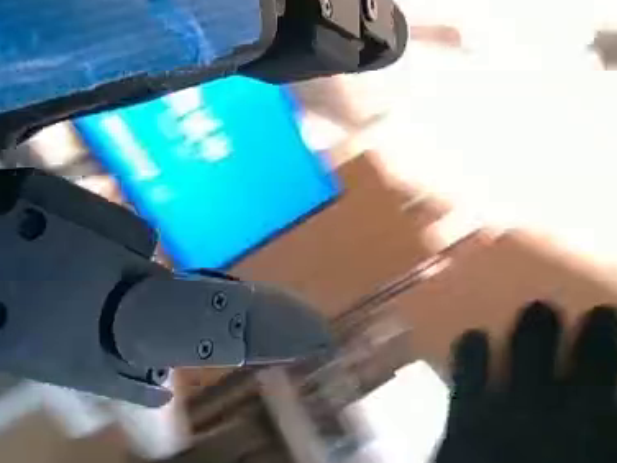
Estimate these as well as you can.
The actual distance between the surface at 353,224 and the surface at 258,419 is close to one hundred seventeen centimetres.
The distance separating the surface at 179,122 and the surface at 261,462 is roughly two hundred centimetres.
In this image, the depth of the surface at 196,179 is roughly one hundred thirteen centimetres.
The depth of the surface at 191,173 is one hundred twelve centimetres.
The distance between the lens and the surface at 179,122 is one hundred eight centimetres.
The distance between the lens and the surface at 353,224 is three hundred fifty-two centimetres.
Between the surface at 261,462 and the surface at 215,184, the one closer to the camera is the surface at 215,184.
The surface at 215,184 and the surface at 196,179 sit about four centimetres from each other.
